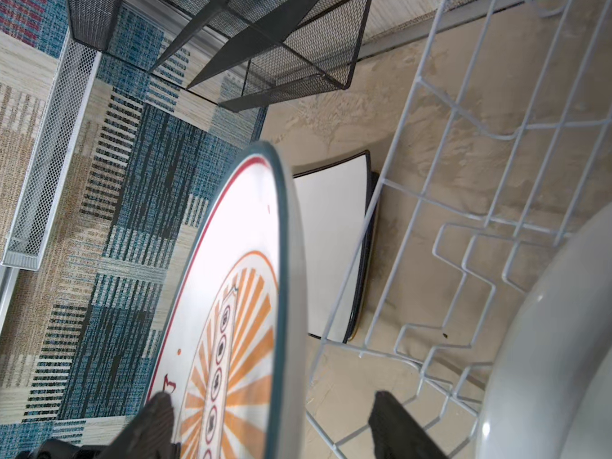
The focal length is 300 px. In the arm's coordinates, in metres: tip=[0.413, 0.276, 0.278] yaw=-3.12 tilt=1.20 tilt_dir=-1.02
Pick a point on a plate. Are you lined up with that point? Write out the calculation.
Plate: pixel (230, 359)
Where the gripper would land if it went straight down: (533, 402)
Gap right in the picture ≈ -0.026 m
Gap up in the picture ≈ 0.018 m
Picture right, in the arm's axes = (cos(yaw), sin(yaw)) = (cos(-3.12), sin(-3.12)) = (-1.000, -0.022)
Picture up, in the arm's axes = (-sin(yaw), cos(yaw)) = (0.022, -1.000)
Move = gap right · picture right + gap up · picture up = -0.026 · (-1.000, -0.022) + 0.018 · (0.022, -1.000) = (0.026, -0.017) m
Goal = tip + move = (0.413, 0.276) + (0.026, -0.017) = (0.439, 0.259) m
Distance to move = √(0.026² + (-0.017)²) = 0.031 m
Lined up (within 0.02 m)? 0.031 ≥ 0.02, so no
